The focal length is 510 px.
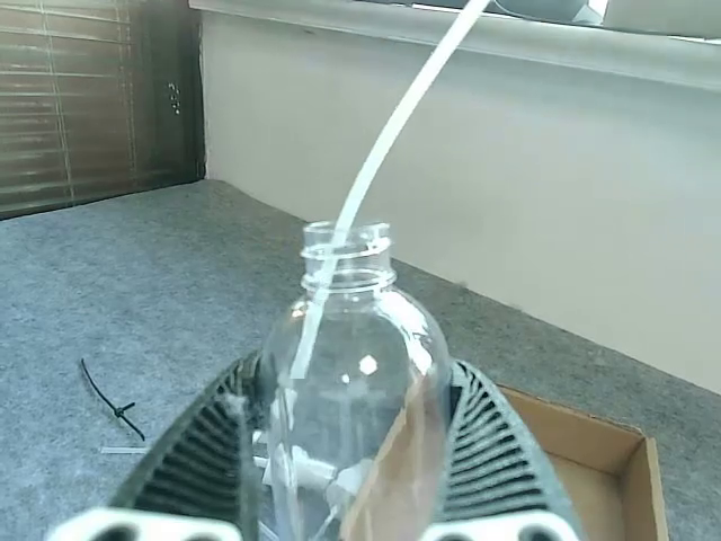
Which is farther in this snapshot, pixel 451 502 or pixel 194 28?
pixel 194 28

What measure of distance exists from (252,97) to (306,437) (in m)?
0.666

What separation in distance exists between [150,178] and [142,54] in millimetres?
170

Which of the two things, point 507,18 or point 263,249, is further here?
point 263,249

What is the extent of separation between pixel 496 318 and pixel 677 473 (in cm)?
20.6

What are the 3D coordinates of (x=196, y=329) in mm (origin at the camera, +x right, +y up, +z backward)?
(-156, -52, -448)

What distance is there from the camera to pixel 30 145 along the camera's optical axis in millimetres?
622

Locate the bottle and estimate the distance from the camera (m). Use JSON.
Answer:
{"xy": [348, 337], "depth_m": 0.106}

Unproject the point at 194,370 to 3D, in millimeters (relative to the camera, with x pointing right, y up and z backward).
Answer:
(-140, -78, -400)

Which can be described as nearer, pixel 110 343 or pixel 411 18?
pixel 110 343

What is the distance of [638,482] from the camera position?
0.313 m

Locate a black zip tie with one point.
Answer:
(107, 400)

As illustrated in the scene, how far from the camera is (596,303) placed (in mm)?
489

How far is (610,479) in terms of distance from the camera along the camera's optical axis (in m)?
0.343

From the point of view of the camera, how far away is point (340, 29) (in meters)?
0.575

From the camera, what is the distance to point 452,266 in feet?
1.884

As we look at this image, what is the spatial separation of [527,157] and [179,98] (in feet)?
1.704

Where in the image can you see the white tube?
(394, 123)

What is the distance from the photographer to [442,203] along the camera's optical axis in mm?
562

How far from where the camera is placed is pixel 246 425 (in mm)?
100
